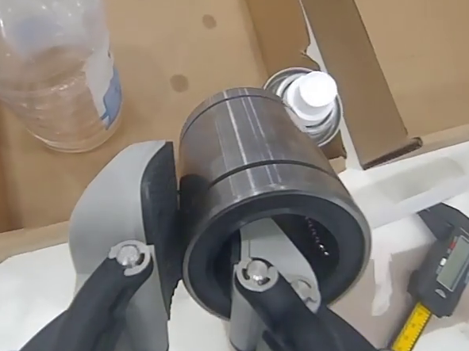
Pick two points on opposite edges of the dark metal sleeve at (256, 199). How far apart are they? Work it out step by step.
Physical size ≈ 5.0 cm
Opposite edges: (180, 210), (345, 187)
Size in pixels = √((345 − 180)² + (210 − 187)²) = 167 px
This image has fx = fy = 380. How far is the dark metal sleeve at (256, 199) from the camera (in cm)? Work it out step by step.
Distance = focal length × physical size ÷ size in pixels = 380 × 5.0 ÷ 167 = 11.4 cm
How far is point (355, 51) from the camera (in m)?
0.253
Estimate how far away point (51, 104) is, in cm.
17.5
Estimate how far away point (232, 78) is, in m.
0.289
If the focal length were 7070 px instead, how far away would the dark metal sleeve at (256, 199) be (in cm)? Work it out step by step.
Distance = focal length × physical size ÷ size in pixels = 7070 × 5.0 ÷ 167 = 211.7 cm
